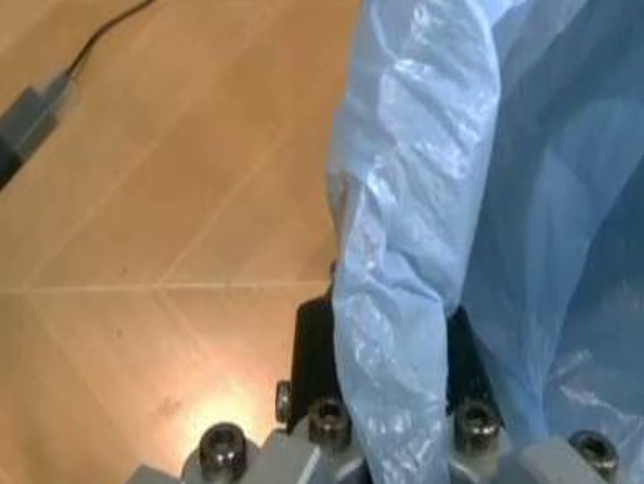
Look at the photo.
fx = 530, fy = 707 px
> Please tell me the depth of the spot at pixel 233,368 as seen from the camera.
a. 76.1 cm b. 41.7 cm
a. 76.1 cm
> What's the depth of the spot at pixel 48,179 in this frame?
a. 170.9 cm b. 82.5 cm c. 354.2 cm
b. 82.5 cm
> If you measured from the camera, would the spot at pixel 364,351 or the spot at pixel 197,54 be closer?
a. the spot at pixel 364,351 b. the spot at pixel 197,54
a. the spot at pixel 364,351
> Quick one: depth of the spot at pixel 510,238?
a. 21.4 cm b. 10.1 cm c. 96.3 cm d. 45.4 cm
a. 21.4 cm
